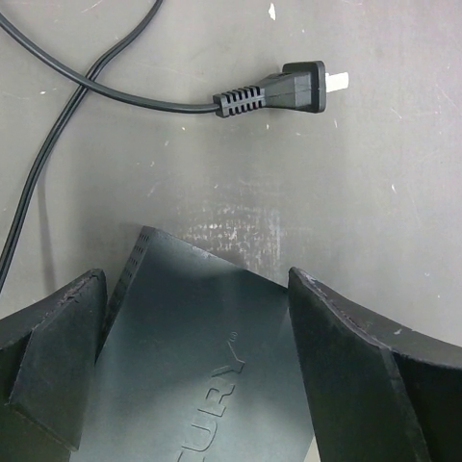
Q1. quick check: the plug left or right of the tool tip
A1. right

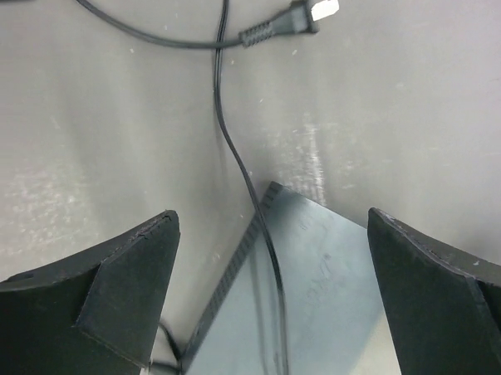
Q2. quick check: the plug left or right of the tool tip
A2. right

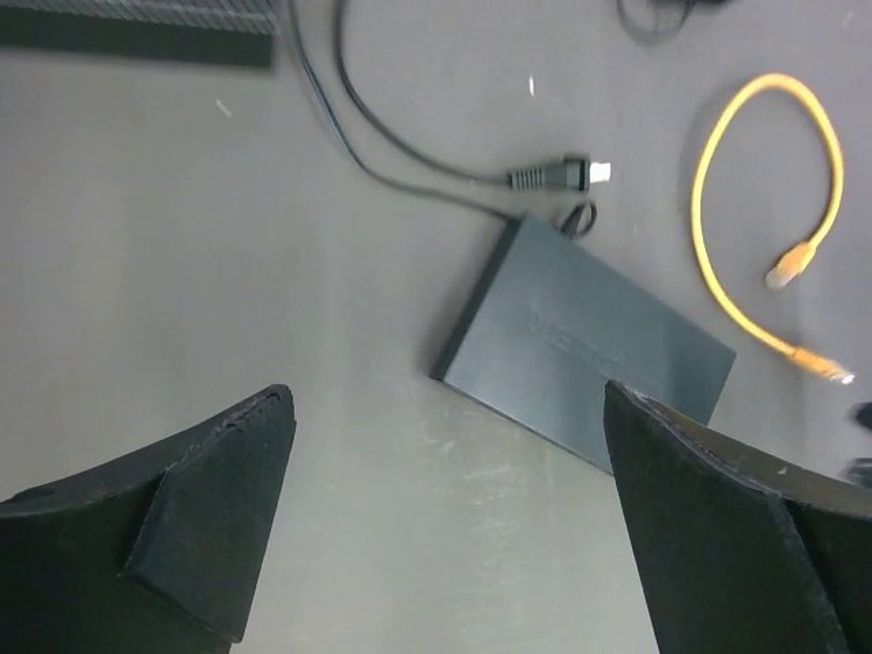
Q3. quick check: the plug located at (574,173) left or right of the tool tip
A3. right

